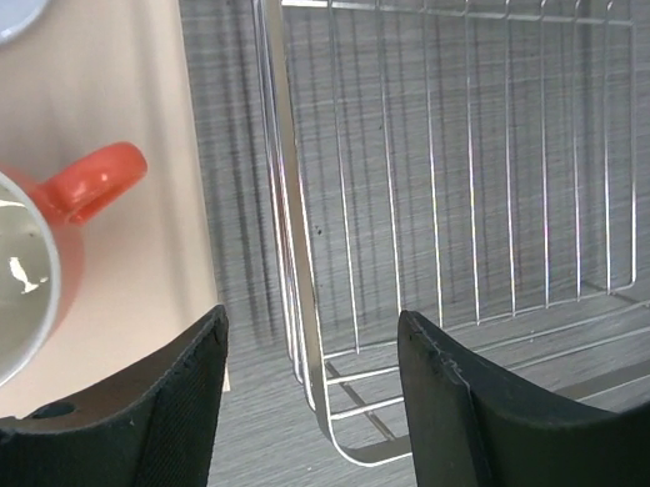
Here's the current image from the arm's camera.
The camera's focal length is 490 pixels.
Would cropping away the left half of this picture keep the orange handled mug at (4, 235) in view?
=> no
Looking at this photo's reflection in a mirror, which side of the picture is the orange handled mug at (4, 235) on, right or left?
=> right
